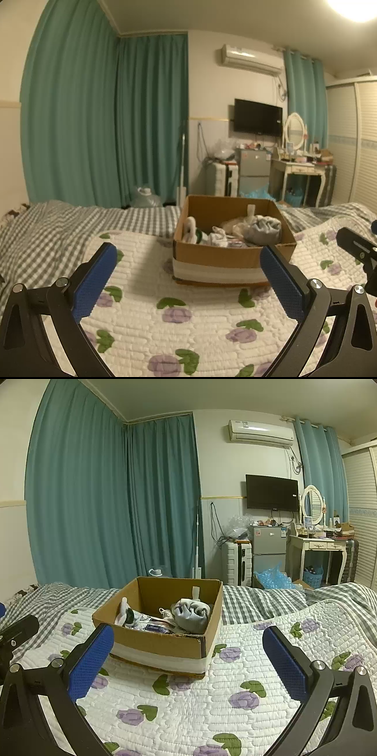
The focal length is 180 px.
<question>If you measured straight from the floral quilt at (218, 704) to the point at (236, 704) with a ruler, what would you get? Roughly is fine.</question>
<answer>Straight-line distance, the floral quilt at (218, 704) to the point at (236, 704): 3 centimetres.</answer>
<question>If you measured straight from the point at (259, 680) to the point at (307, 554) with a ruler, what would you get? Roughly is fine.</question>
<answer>Straight-line distance, the point at (259, 680) to the point at (307, 554): 208 centimetres.</answer>
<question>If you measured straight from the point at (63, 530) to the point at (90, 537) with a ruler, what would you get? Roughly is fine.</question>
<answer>Straight-line distance, the point at (63, 530) to the point at (90, 537): 33 centimetres.</answer>
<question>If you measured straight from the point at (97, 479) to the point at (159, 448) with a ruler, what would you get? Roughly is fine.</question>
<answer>Straight-line distance, the point at (97, 479) to the point at (159, 448): 100 centimetres.</answer>
